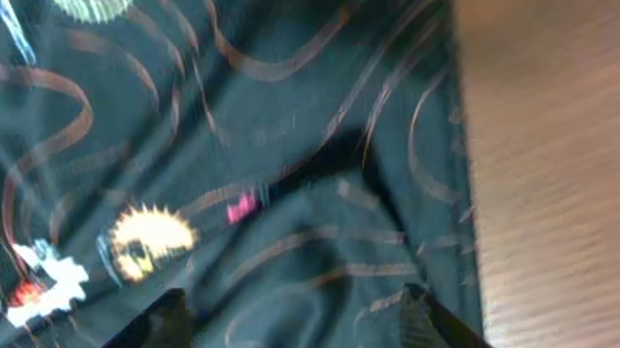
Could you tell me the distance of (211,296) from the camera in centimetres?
18.7

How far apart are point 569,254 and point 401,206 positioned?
64mm

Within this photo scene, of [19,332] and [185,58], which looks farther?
[19,332]

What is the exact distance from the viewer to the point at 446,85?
156 mm

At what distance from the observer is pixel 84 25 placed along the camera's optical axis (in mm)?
161

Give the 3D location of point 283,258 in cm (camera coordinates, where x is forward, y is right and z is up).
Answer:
(17.9, -1.1, -3.4)

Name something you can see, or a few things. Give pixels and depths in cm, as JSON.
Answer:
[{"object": "jersey", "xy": [199, 121], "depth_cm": 16.6}]

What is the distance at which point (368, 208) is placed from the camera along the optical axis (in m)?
0.171

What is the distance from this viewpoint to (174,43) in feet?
0.522

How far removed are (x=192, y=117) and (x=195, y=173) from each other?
2.2 cm

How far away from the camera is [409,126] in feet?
0.528

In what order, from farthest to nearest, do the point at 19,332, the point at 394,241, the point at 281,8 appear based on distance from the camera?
1. the point at 19,332
2. the point at 394,241
3. the point at 281,8

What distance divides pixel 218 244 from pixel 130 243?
0.039 metres

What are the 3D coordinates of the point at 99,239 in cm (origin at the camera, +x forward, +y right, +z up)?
(18.5, -8.9, -2.8)

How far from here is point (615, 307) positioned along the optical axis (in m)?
0.173

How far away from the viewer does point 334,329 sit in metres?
0.186

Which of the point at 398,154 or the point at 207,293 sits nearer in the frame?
the point at 398,154
